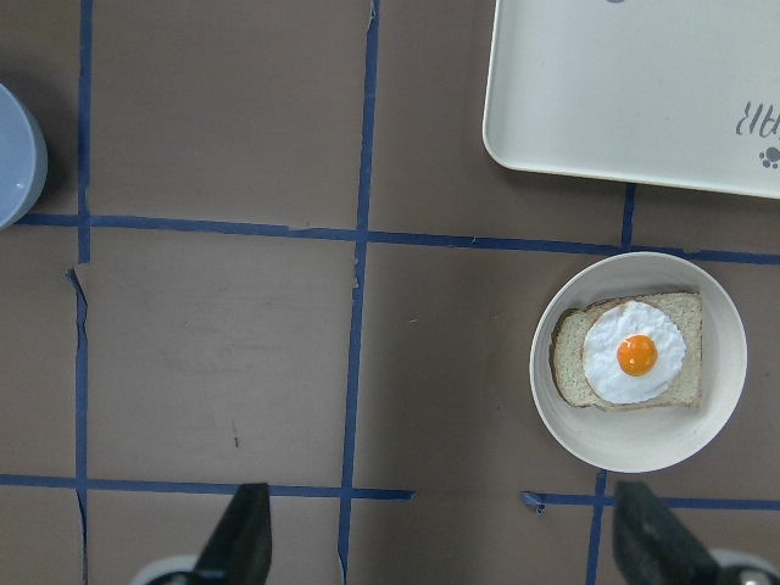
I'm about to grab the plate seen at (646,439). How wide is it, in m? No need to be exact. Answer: ~0.20 m
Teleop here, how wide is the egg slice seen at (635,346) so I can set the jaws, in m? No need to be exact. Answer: ~0.09 m
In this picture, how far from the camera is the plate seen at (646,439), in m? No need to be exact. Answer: ~0.53 m
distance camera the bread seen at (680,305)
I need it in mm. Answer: ~504 mm
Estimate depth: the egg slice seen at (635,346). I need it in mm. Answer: ~493 mm
